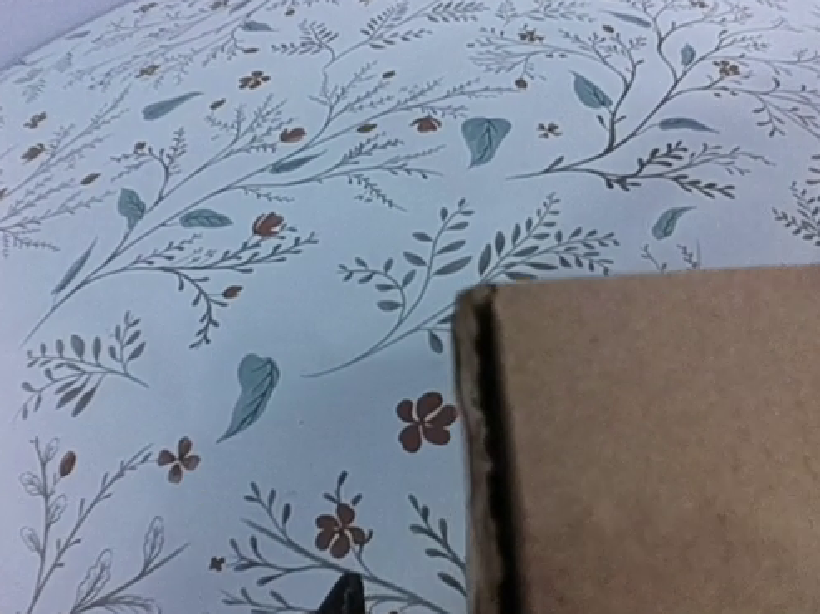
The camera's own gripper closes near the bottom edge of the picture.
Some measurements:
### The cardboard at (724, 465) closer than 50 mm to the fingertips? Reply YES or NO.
NO.

